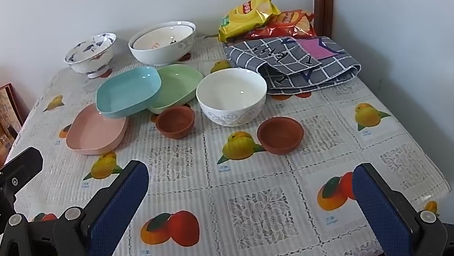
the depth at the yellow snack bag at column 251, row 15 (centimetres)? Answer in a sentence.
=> Along the camera's viewing axis, the yellow snack bag at column 251, row 15 is 62.2 centimetres out.
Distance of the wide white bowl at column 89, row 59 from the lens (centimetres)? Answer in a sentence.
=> From the lens, the wide white bowl at column 89, row 59 is about 52.4 centimetres away.
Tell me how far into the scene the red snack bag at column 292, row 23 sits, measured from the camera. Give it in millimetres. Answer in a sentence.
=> The red snack bag at column 292, row 23 appears at a camera distance of 618 millimetres.
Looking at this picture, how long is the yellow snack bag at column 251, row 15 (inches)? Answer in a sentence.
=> The length of the yellow snack bag at column 251, row 15 is about 6.5 inches.
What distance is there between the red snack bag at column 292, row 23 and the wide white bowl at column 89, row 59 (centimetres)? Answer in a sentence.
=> A straight line from the red snack bag at column 292, row 23 to the wide white bowl at column 89, row 59 would be 55.4 centimetres long.
